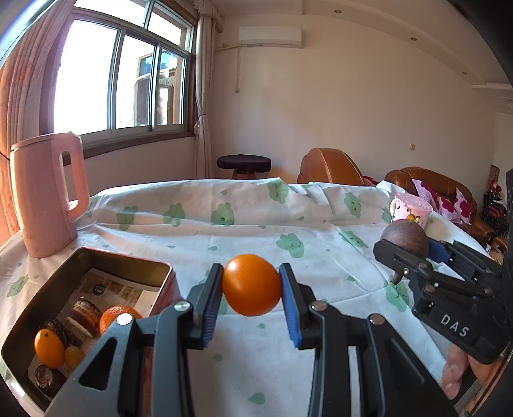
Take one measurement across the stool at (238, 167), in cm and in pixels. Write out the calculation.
Physical size ≈ 56.9 cm
Edges: (217, 167), (271, 167)
Size in the image = 271 − 217 = 54 px
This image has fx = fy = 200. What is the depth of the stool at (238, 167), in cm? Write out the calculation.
Distance = focal length × physical size / size in the image = 200 × 56.9 / 54 = 210.7 cm
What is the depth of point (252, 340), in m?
0.157
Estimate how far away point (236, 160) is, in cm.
203.4
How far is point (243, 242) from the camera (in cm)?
30.6
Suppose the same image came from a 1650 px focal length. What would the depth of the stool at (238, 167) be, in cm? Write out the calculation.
Distance = focal length × physical size / size in the image = 1650 × 56.9 / 54 = 1738.6 cm
